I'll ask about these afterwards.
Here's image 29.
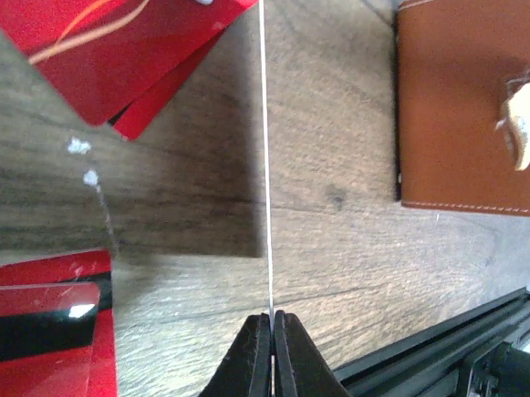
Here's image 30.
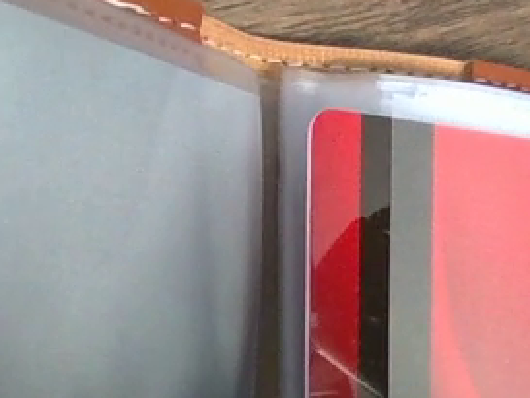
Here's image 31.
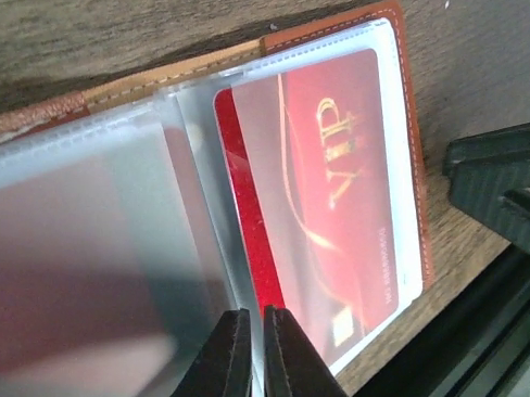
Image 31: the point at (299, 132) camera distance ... 4 inches.
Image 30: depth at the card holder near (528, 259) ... 4 inches.
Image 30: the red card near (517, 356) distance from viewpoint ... 4 inches.
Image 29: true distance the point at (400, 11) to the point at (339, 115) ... 3 inches.
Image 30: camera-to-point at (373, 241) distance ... 4 inches.
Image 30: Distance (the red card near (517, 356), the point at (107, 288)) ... 2 inches.
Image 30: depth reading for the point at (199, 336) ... 4 inches.
